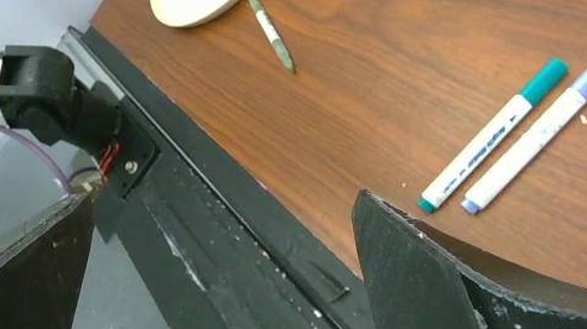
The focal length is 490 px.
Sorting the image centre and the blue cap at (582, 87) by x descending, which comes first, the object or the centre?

The object.

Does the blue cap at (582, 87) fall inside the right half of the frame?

Yes.

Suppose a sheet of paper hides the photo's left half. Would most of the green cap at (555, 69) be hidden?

No.

